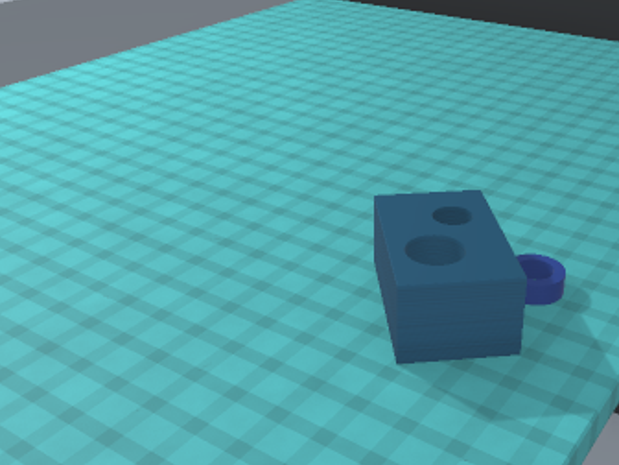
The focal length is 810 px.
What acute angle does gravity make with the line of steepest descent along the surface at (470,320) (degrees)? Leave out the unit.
0
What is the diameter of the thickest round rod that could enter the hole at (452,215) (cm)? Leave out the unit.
3.3
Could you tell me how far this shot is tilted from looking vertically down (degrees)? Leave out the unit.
62
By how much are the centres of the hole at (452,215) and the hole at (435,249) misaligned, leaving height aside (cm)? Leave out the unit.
5.8
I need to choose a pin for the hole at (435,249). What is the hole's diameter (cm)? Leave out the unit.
4.6
